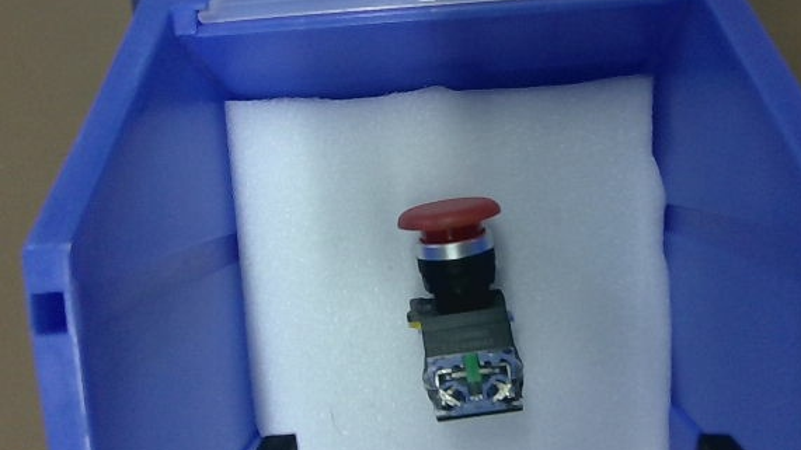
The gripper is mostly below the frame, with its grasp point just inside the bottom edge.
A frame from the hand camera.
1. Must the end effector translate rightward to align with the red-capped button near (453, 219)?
no
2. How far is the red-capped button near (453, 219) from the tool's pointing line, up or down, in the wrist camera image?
up by 4.8 centimeters
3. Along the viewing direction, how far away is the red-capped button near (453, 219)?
22.7 centimeters
